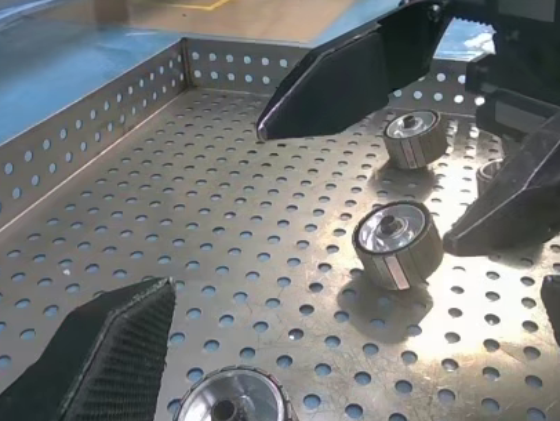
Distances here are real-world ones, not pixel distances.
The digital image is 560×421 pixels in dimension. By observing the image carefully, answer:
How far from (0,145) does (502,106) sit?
0.774 feet

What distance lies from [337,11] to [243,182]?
41.8cm

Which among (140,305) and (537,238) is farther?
(537,238)

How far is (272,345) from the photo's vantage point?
20.6 centimetres

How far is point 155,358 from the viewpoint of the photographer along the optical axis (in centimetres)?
9.0

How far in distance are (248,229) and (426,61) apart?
0.13 m

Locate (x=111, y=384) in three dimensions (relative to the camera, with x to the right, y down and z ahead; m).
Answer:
(-0.023, 0.023, 0.072)

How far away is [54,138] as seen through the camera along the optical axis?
31.3cm

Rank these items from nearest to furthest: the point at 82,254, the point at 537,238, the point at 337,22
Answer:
the point at 537,238 → the point at 82,254 → the point at 337,22

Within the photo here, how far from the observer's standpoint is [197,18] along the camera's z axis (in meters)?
0.65

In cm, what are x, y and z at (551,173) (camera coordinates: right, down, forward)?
(5.6, -0.8, 10.9)

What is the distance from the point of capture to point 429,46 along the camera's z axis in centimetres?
18.2

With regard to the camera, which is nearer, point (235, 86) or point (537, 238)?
point (537, 238)

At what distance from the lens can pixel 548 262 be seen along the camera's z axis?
246mm

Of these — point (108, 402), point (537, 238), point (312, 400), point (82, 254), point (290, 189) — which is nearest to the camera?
point (108, 402)

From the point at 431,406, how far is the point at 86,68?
441mm

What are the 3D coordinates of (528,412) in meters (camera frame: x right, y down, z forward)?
(0.085, 0.069, 0.176)

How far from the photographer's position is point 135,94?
384mm

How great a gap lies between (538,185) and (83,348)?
9.0 cm

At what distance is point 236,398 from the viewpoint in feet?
0.51

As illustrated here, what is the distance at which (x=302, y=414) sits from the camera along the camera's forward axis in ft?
0.59

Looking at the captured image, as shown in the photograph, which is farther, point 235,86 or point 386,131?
point 235,86

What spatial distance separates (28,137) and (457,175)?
9.50 inches
